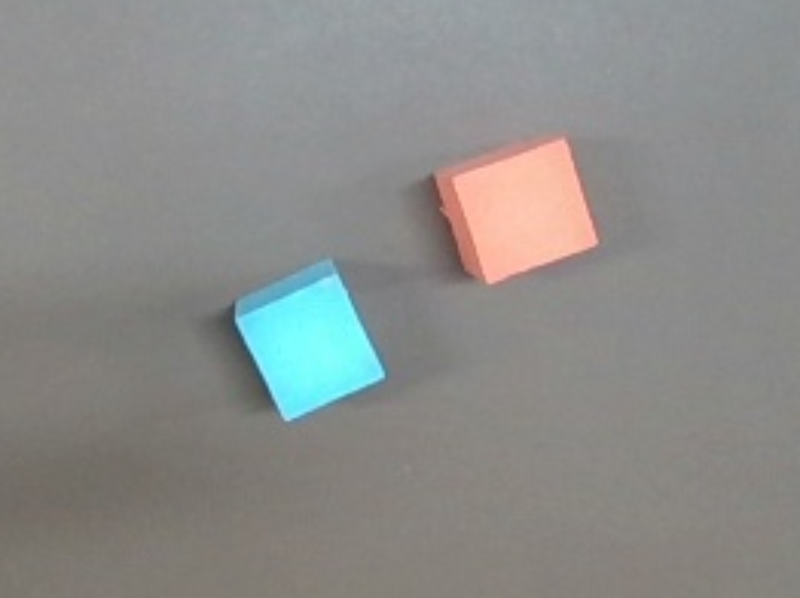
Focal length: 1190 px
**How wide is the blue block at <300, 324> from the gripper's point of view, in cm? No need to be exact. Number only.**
6

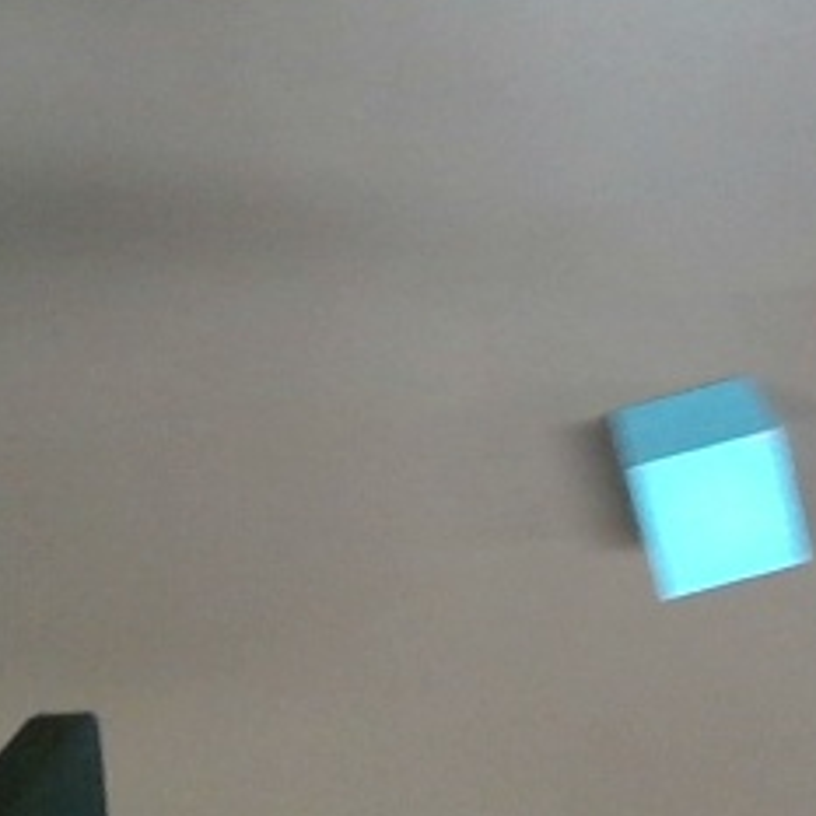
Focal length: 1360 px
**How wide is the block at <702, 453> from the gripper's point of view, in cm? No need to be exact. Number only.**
6

